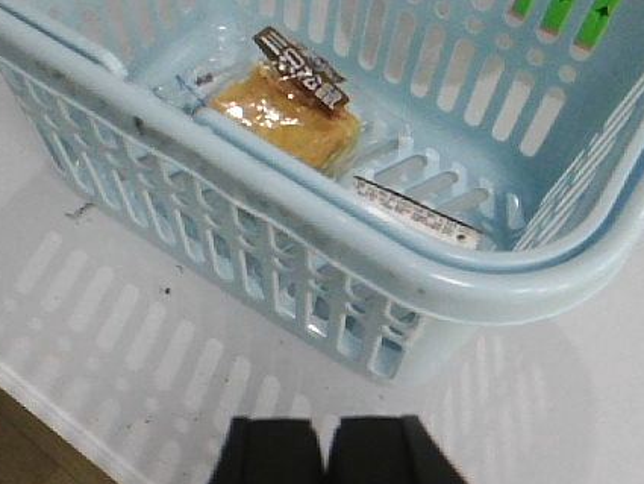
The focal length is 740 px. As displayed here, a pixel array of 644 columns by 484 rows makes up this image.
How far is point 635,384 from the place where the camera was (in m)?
0.413

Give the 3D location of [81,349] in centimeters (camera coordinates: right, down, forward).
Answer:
(-12.9, 5.8, 39.8)

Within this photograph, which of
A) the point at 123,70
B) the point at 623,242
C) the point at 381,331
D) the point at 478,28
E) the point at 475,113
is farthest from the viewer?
the point at 475,113

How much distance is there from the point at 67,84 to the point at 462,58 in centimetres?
24.6

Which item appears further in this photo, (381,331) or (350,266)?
(381,331)

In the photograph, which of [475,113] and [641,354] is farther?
[475,113]

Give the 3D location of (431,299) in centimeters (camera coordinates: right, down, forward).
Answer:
(3.3, 1.8, 22.8)

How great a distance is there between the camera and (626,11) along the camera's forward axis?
0.352 metres

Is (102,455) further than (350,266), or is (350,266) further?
(102,455)

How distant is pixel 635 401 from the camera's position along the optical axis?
40.8 centimetres

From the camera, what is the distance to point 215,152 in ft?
0.788

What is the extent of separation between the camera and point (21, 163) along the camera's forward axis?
17.85 inches

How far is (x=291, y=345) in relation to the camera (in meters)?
0.408

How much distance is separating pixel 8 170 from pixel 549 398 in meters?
0.340

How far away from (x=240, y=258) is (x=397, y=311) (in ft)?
0.287

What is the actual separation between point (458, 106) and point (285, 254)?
0.619 ft

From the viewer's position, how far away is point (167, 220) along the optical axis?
389 mm

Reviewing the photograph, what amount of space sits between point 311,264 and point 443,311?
0.089 m

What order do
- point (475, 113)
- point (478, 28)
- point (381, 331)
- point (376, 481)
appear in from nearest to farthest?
point (376, 481)
point (381, 331)
point (478, 28)
point (475, 113)

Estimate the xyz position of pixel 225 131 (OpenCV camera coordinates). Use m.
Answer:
(-0.032, -0.036, 0.245)

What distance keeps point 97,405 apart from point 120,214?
10.7 centimetres

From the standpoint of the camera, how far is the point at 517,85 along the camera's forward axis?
0.428 meters

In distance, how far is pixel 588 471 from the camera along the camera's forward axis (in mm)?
386
